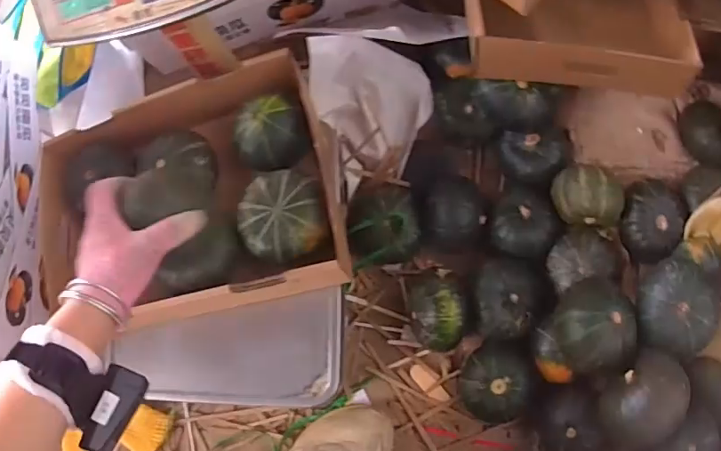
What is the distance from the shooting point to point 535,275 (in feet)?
2.031

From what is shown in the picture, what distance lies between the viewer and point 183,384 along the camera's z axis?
60.5cm

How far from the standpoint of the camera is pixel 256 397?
1.942ft

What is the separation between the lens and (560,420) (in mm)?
572

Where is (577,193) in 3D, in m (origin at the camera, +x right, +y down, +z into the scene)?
(0.249, -0.046, 0.586)

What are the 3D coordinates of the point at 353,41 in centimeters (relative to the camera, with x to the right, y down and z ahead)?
(0.3, -22.1, 63.2)

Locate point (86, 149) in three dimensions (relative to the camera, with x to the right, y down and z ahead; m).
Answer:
(-0.329, -0.105, 0.612)

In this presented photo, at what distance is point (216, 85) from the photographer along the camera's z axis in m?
0.592

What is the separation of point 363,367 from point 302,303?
13.0cm

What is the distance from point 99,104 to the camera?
0.792 metres

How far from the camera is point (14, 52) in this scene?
0.660 meters

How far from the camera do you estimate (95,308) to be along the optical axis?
377mm

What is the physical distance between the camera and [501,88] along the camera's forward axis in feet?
1.963
